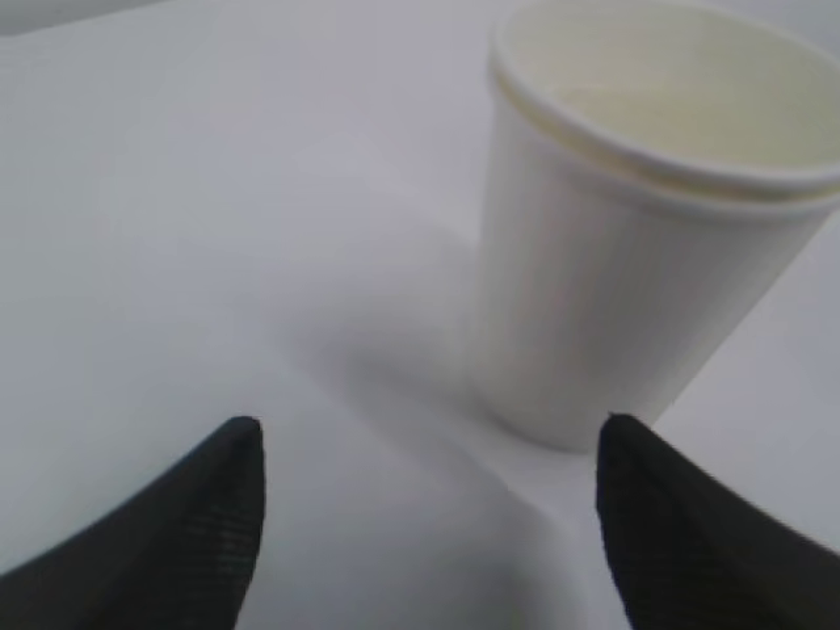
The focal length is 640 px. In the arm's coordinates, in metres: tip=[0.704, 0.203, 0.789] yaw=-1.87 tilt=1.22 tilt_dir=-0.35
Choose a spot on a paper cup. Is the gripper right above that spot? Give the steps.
Paper cup: at (633, 251)
Going straight down, the gripper lands at: (416, 530)
Offset right in the image ≈ 0.026 m
Offset up in the image ≈ 0.013 m
Image right, in the arm's axes = (cos(yaw), sin(yaw)) = (cos(-1.87), sin(-1.87)) = (-0.295, -0.956)
Image up, in the arm's axes = (-sin(yaw), cos(yaw)) = (0.956, -0.295)
Move = offset right × image right + offset up × image up = 0.026 × (-0.295, -0.956) + 0.013 × (0.956, -0.295) = (0.005, -0.029) m
Goal = tip + move = (0.704, 0.203) + (0.005, -0.029) = (0.709, 0.174) m
Distance to move = √(0.005² + (-0.029)²) = 0.029 m
Lined up (within 0.02 m)? 0.029 ≥ 0.02, so no
